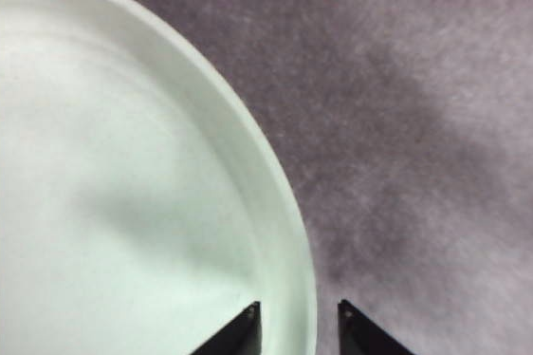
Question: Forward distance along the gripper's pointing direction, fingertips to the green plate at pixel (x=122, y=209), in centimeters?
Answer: Roughly 3.4 centimeters

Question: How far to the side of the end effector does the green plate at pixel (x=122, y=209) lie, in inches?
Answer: 2.5 inches left

